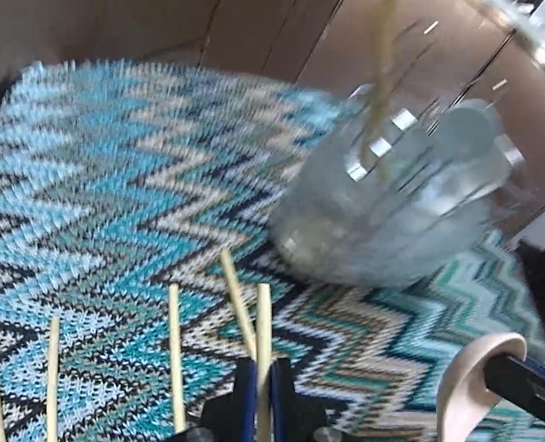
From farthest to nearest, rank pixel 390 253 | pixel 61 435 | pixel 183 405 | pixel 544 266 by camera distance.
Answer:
pixel 544 266, pixel 390 253, pixel 183 405, pixel 61 435

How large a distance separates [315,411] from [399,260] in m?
0.163

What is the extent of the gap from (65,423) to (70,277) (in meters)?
0.083

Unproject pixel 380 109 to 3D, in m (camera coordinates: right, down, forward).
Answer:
(0.053, -0.057, 0.165)

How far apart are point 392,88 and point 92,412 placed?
8.50 inches

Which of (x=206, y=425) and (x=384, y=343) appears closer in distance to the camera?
(x=206, y=425)

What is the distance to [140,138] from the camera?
263 millimetres

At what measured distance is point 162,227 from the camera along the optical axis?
0.726ft

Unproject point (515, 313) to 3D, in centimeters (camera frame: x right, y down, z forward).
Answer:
(28.4, 9.6, 33.0)

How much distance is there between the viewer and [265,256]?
238 millimetres

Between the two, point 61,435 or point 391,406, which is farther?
point 391,406

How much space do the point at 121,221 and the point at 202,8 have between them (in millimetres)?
406

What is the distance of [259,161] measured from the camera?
29.7 centimetres

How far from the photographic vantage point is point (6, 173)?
199 millimetres

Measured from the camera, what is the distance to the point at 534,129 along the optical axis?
0.810 meters

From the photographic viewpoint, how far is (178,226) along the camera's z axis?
0.743 ft

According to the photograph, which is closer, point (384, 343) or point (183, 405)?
point (183, 405)

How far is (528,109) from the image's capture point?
793 millimetres

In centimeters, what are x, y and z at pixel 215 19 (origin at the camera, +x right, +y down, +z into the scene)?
(-8.9, -33.5, 50.9)

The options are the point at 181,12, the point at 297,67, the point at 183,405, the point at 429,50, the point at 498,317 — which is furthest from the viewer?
the point at 297,67

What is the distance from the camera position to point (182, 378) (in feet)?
0.552

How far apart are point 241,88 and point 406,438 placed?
0.352m

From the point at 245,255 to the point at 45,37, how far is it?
0.296 meters
